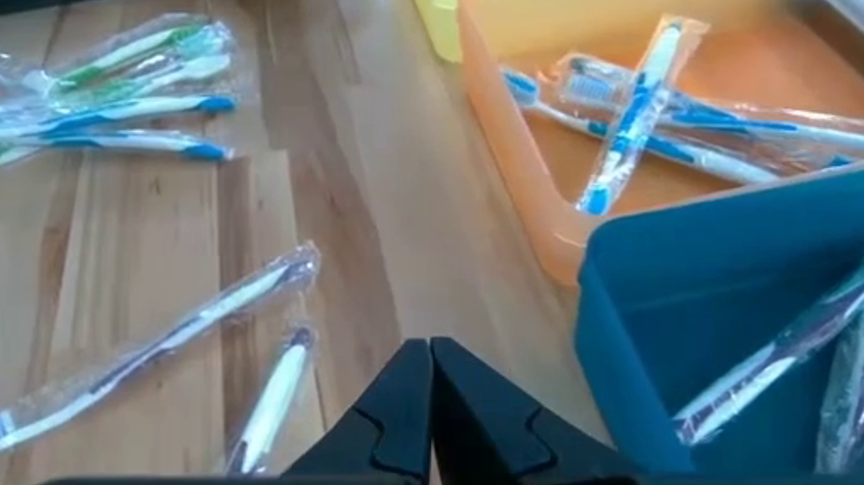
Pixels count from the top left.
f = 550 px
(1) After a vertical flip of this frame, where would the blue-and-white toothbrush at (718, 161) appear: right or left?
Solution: right
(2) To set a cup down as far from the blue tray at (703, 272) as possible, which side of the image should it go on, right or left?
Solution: left
